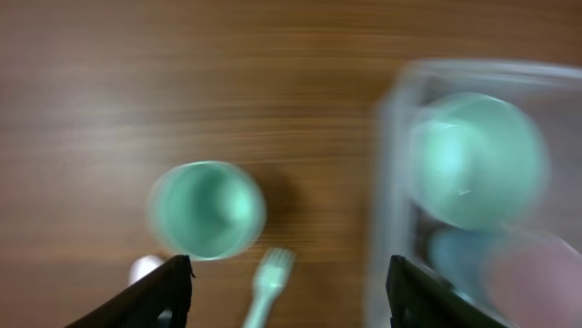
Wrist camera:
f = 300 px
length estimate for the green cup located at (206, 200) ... 11.7 cm.
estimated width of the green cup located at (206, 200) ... 7.4 cm.
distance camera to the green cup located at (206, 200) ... 26.9 cm.
